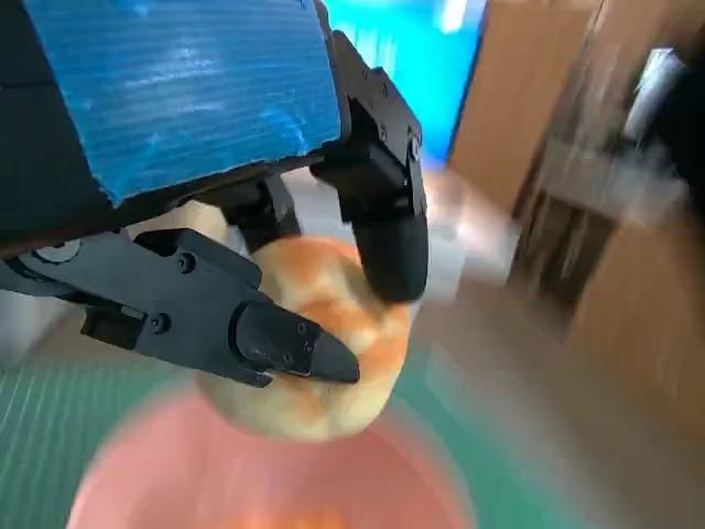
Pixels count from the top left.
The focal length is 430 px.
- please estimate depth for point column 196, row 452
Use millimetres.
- ~265 mm
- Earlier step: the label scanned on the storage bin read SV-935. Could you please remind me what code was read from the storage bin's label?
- The storage bin's label read SV-935.
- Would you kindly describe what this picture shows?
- A black robotic gripper with blue tape on it holds a round, golden-brown bread-like item above a pink bowl on a green surface, with a blurred room behind.
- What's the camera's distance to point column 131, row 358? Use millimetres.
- ~407 mm
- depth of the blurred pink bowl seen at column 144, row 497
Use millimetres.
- ~221 mm
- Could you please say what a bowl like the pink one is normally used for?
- Holding food or other items
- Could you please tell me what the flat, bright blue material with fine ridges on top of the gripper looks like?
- Blue tape
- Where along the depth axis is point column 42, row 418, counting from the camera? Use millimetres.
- ~324 mm
